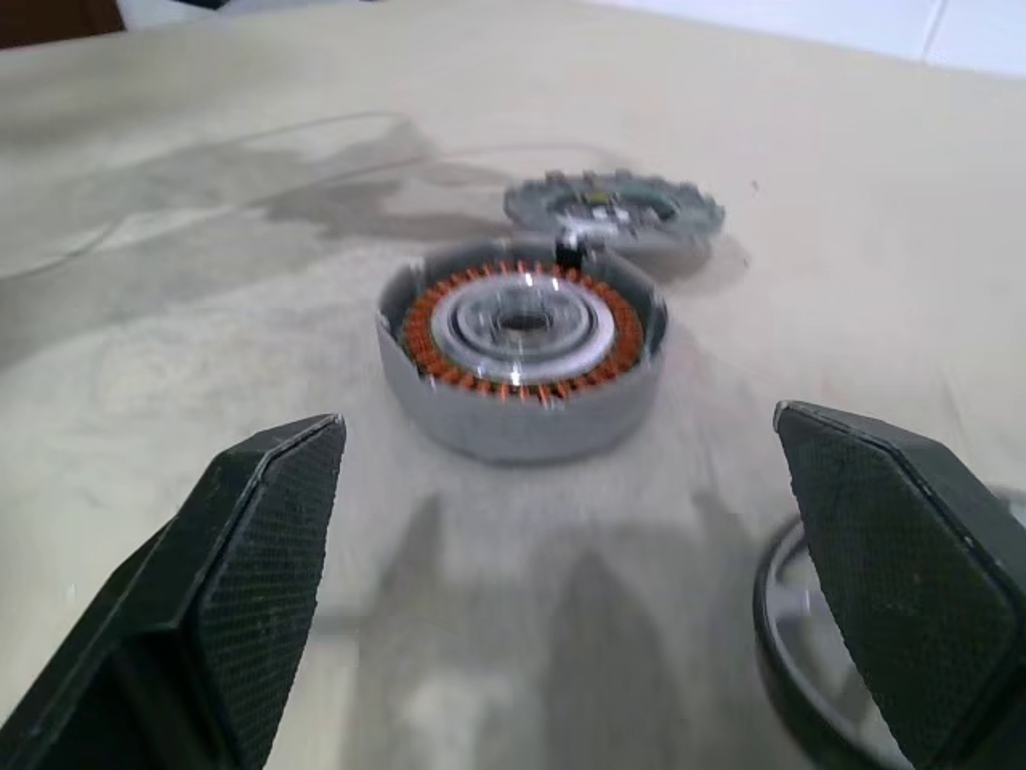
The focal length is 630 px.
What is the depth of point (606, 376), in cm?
18.9
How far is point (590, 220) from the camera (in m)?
0.267
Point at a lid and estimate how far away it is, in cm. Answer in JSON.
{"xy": [621, 209], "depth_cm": 27.8}
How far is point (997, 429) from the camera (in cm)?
19.8
